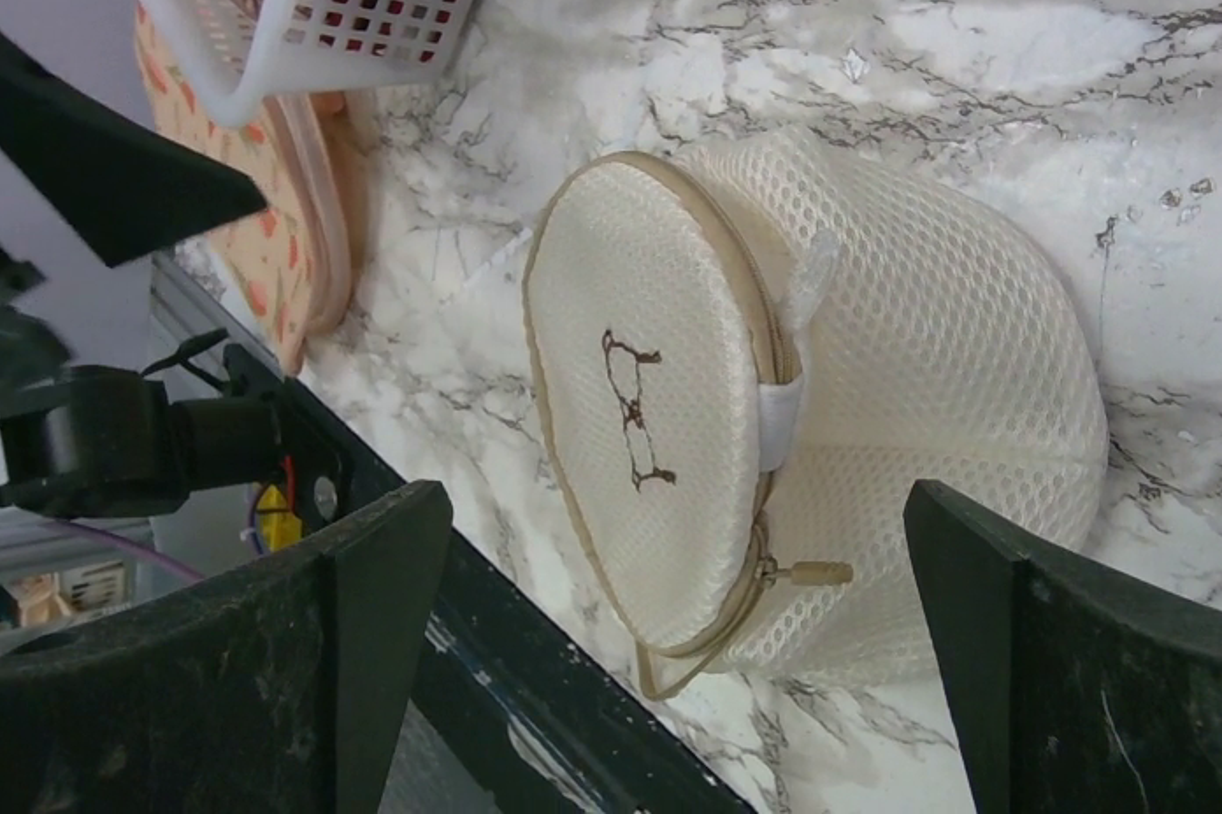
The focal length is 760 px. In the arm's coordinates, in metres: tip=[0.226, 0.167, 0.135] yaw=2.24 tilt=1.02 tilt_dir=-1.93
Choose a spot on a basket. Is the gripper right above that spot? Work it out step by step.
Basket: at (353, 28)
Where the gripper would land: (858, 451)
Offset right in the picture: about -0.218 m
Offset up in the picture: about 0.162 m
Picture right, in the arm's axes = (cos(yaw), sin(yaw)) = (cos(2.24), sin(2.24)) = (-0.620, 0.784)
Picture up, in the arm's axes = (-sin(yaw), cos(yaw)) = (-0.784, -0.620)
Move = offset right * picture right + offset up * picture up = -0.218 * (-0.620, 0.784) + 0.162 * (-0.784, -0.620) = (0.008, -0.271) m
Target = tip + move = (0.226, 0.167) + (0.008, -0.271) = (0.234, -0.104) m
Length of the move = sqrt(0.008^2 + (-0.271)^2) = 0.271 m
Lined up (within 0.02 m)? 0.271 >= 0.02, so no
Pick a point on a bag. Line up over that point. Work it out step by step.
Bag: at (808, 341)
Where the gripper would land: (858, 451)
Offset right in the picture: about -0.006 m
Offset up in the picture: about 0.031 m
Picture right, in the arm's axes = (cos(yaw), sin(yaw)) = (cos(2.24), sin(2.24)) = (-0.620, 0.784)
Picture up, in the arm's axes = (-sin(yaw), cos(yaw)) = (-0.784, -0.620)
Move = offset right * picture right + offset up * picture up = -0.006 * (-0.620, 0.784) + 0.031 * (-0.784, -0.620) = (-0.021, -0.024) m
Target = tip + move = (0.226, 0.167) + (-0.021, -0.024) = (0.205, 0.143) m
Length of the move = sqrt((-0.021)^2 + (-0.024)^2) = 0.032 m
Already lined up (within 0.02 m)? 0.032 >= 0.02, so no
